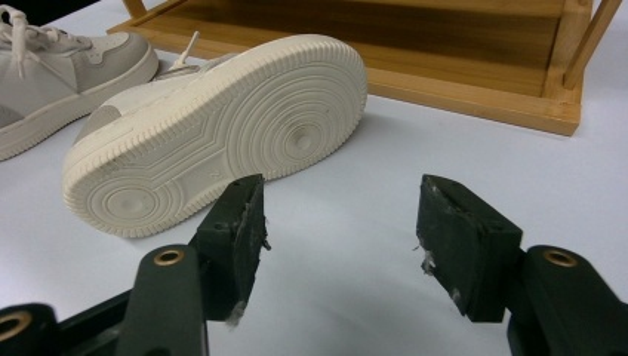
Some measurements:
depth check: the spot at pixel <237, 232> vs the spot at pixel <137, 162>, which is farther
the spot at pixel <137, 162>
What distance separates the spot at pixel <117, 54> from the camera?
10.6 inches
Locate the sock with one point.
I don't see any sock in this image.
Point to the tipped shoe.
<214, 126>
